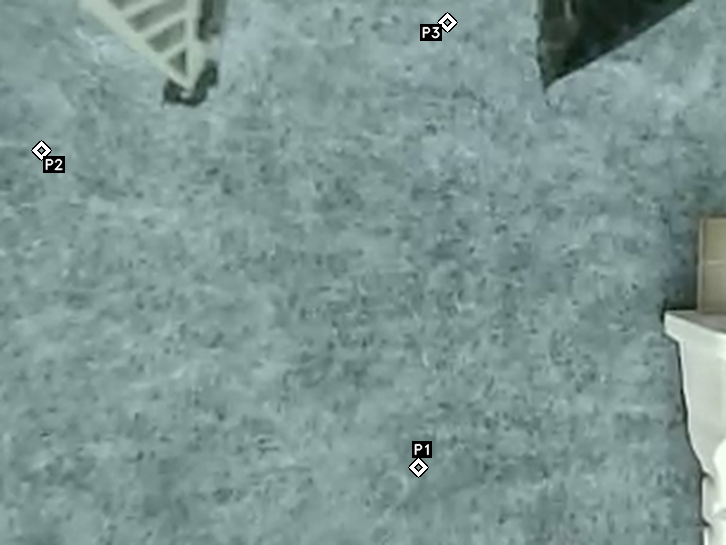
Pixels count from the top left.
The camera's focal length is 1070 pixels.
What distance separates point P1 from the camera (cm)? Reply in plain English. From where the picture was taken, point P1 is about 16.2 centimetres away.
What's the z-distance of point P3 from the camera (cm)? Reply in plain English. From the viewpoint of this photo, point P3 is 16.4 centimetres away.
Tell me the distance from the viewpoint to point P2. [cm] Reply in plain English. From the viewpoint of this photo, point P2 is 16.6 centimetres away.
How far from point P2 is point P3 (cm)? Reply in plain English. Between point P3 and point P2, the distance is 6.3 centimetres.
